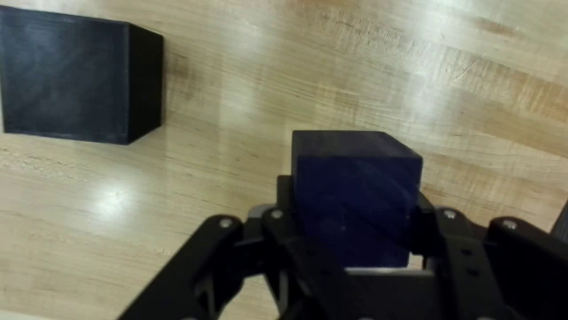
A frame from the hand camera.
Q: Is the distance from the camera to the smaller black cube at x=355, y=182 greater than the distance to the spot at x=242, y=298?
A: no
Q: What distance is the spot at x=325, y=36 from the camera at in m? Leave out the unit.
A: 0.240
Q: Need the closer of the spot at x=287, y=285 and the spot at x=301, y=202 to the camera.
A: spot at x=287, y=285
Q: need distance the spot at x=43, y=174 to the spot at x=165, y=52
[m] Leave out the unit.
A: 0.138
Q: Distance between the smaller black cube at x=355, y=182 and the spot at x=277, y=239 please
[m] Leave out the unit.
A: 0.044
